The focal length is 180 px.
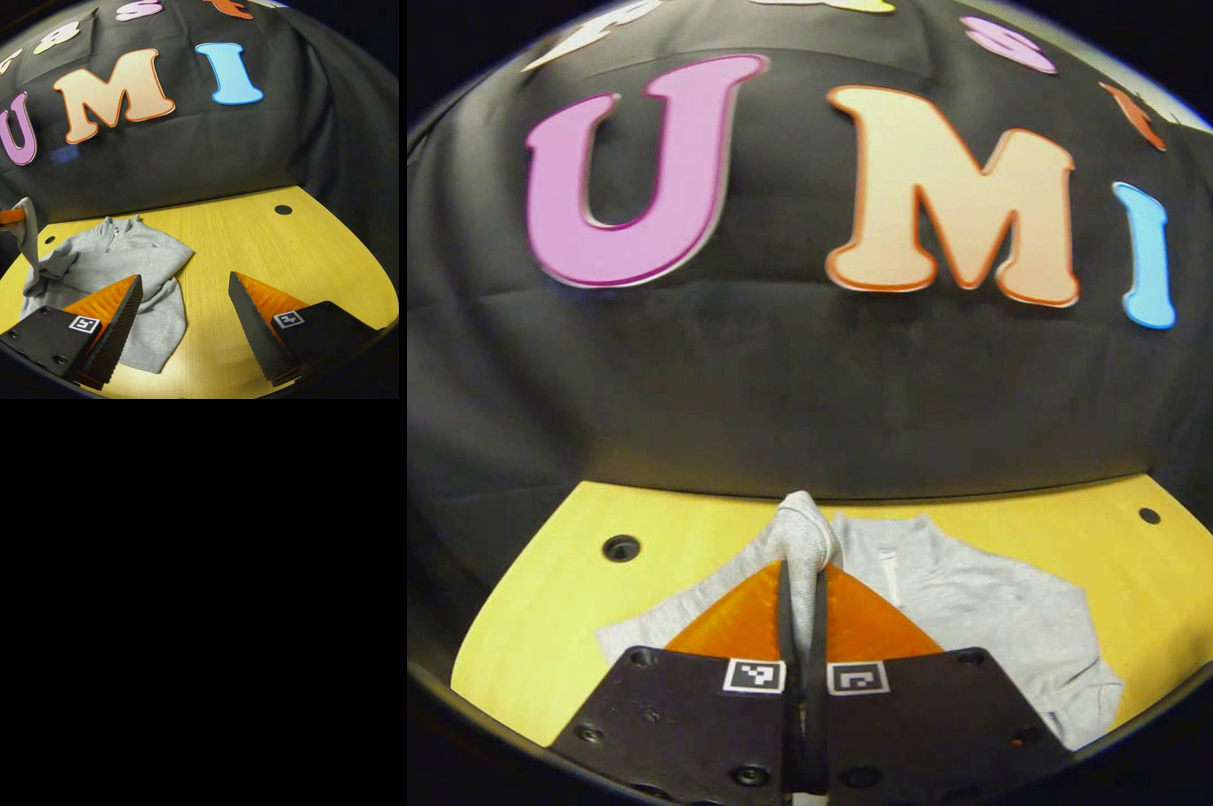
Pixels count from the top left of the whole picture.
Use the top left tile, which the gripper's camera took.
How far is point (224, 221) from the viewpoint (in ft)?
1.679

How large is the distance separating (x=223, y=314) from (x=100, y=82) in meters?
0.747

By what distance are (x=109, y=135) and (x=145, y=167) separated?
6.71 inches

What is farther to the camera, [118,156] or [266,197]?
[266,197]

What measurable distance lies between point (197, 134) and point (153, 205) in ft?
1.037

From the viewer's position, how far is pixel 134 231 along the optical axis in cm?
47.8

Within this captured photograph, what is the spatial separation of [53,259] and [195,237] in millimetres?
430

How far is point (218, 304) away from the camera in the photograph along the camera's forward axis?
0.264 m

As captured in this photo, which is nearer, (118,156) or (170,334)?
(170,334)

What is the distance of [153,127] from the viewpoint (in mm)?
487

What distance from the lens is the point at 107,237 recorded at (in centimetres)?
48.8

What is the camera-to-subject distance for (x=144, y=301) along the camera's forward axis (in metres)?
0.257

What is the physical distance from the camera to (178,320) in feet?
0.756

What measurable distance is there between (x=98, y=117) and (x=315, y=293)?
757mm

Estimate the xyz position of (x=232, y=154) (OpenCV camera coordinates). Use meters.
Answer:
(0.109, -0.165, 0.557)

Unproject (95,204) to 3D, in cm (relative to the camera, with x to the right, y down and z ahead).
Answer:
(-39.4, 1.8, 59.4)

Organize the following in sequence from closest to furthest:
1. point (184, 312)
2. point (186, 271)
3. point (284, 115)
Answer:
point (184, 312) < point (186, 271) < point (284, 115)

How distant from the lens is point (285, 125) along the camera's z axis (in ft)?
1.714

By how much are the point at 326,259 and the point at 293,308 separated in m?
0.336

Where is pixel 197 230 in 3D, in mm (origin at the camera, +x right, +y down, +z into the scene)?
(-5, 98, 492)

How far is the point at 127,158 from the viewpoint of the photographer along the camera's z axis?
1.719ft

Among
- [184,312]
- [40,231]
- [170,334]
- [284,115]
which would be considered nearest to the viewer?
[170,334]

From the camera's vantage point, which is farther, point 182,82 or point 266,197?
point 266,197
